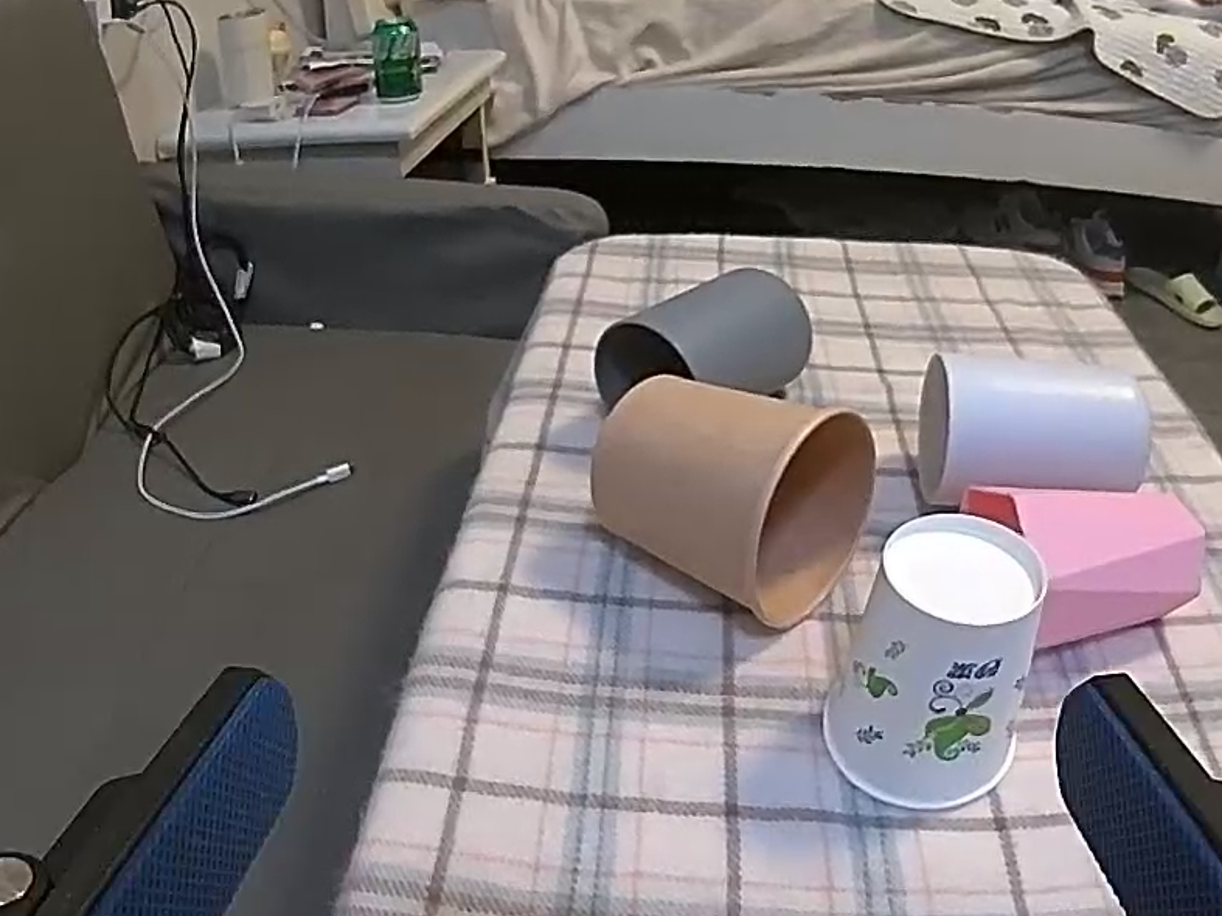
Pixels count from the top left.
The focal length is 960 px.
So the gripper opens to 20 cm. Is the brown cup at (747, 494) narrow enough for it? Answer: Yes.
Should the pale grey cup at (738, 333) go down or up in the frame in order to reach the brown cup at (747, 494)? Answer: down
